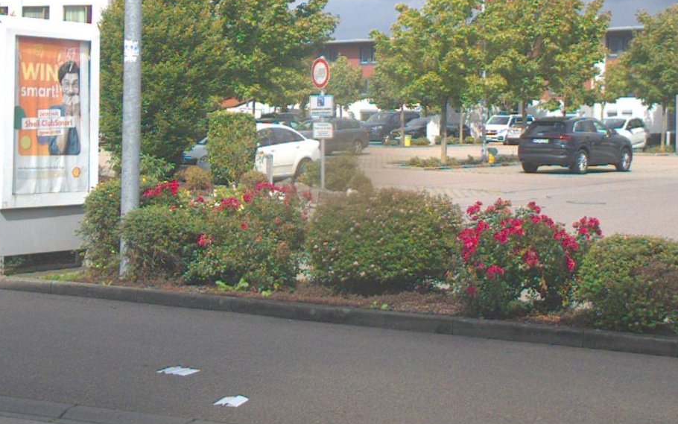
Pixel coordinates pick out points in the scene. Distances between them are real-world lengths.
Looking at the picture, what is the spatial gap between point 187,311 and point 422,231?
6.90 feet

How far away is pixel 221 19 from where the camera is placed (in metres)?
29.5

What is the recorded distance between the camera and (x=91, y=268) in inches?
536

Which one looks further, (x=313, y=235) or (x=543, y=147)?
(x=543, y=147)

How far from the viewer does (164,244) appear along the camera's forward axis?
11.5 meters

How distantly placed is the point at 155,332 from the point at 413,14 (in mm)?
30681

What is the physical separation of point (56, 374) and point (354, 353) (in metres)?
2.14

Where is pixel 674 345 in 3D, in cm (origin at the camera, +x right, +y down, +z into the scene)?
(233, 88, 880)

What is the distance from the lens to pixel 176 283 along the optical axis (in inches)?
453

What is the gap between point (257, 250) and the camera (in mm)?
10847

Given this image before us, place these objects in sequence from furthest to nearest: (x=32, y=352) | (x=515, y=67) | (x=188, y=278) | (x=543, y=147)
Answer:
(x=515, y=67) > (x=543, y=147) > (x=188, y=278) > (x=32, y=352)

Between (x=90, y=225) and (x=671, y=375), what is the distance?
6817mm

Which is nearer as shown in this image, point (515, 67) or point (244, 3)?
point (244, 3)

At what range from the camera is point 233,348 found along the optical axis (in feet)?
28.5

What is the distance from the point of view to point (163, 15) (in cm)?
2601

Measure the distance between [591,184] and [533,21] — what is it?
40.7 ft

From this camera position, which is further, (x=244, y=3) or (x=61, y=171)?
(x=244, y=3)

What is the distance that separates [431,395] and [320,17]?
24528 millimetres

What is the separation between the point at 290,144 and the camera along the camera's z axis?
3009cm

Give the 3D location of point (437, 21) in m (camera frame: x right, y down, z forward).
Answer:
(3.15, -5.80, 38.78)

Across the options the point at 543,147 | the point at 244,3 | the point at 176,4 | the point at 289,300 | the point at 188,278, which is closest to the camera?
the point at 289,300

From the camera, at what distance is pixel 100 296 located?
10987mm

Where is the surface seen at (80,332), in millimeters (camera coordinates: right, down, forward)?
(-1987, 890, 9220)
